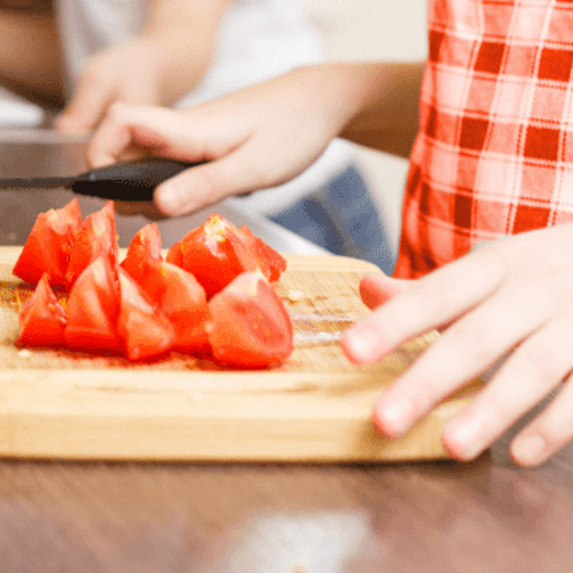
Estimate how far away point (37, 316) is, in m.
0.642
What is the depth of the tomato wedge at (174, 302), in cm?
64.2
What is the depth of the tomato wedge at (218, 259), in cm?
71.2
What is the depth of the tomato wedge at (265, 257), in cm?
77.8
